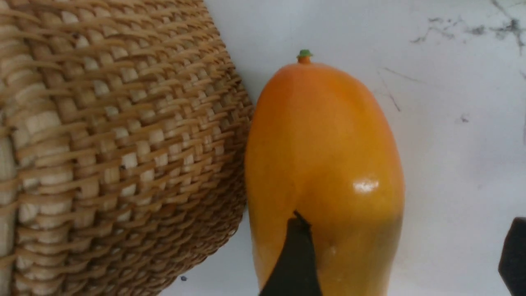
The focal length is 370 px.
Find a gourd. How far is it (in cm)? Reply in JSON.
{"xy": [324, 174], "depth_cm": 11.5}
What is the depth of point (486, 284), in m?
0.154
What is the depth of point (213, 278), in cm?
21.0
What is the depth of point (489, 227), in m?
0.152
